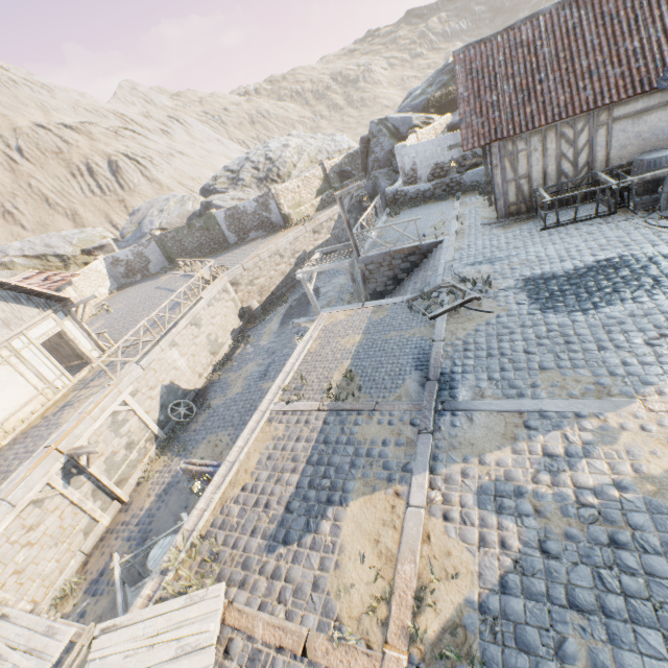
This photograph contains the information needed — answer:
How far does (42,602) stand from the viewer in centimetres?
980

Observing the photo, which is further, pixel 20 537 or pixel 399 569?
pixel 20 537

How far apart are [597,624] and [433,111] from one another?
3495cm

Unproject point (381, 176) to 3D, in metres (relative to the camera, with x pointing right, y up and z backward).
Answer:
(3.83, 12.68, -26.97)

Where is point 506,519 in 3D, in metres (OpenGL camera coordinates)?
(2.44, -2.62, -4.72)

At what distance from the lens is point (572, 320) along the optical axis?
744 centimetres

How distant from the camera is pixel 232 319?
21.5 m

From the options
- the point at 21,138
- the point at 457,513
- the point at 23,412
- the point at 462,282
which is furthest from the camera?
the point at 21,138

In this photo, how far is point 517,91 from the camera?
38.0ft

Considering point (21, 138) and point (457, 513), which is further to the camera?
point (21, 138)

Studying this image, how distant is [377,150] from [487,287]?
22517 mm

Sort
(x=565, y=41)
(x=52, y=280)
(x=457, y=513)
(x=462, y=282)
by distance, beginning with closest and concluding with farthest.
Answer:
(x=457, y=513) < (x=462, y=282) < (x=565, y=41) < (x=52, y=280)

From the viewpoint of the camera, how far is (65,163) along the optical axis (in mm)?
53469

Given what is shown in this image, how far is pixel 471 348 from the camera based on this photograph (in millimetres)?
7875

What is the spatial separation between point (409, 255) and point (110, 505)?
50.3 feet

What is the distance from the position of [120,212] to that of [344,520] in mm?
57961

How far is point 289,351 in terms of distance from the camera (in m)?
17.5

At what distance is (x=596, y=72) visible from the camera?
417 inches

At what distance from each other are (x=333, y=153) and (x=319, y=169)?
7918mm

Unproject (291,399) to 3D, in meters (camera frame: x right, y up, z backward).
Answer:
(-1.10, -1.70, -8.73)

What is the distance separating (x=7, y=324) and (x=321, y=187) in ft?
78.7

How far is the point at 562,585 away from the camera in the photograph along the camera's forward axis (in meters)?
3.96
